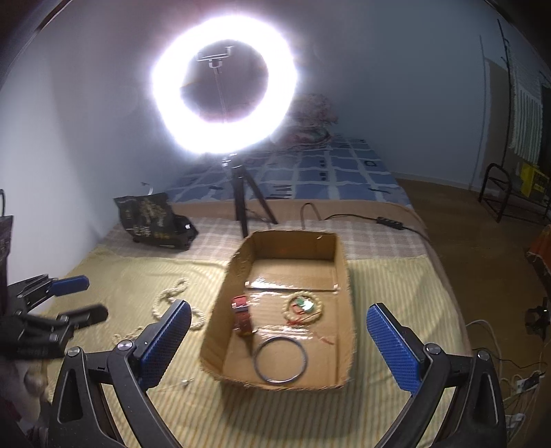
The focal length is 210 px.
pixel of the box ... [293, 245]
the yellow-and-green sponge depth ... No yellow-and-green sponge in this image
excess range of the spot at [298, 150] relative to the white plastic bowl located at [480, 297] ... No white plastic bowl in view
